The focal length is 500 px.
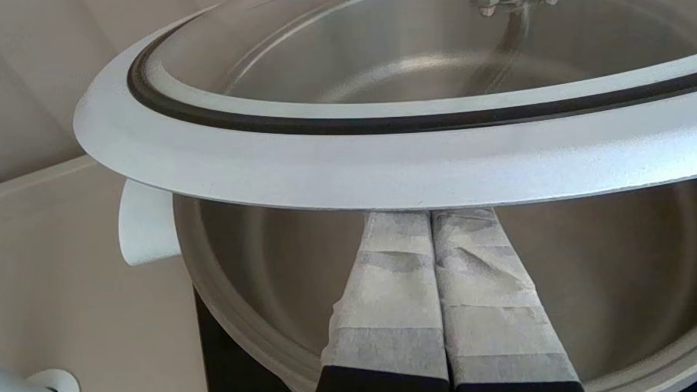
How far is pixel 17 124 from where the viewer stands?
0.460 metres

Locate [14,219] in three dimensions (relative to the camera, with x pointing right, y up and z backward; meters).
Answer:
(-0.274, -0.019, -0.431)

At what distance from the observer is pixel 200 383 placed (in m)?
0.310

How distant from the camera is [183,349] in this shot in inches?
12.84

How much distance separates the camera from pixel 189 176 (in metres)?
0.111

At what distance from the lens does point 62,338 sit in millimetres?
346

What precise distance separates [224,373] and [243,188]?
236 mm

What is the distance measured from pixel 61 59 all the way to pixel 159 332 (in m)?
0.252

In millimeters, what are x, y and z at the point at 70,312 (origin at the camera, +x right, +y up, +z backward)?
(-190, -80, -358)

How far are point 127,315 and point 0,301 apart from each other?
104mm

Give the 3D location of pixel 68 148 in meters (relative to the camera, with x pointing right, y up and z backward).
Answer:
(-0.261, 0.045, -0.485)

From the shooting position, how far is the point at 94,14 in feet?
1.356

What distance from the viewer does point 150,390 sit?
0.311m

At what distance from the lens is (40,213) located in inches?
16.89

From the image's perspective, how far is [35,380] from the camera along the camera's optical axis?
330 millimetres

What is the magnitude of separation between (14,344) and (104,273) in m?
0.068

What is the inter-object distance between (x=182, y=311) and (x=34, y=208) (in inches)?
7.40
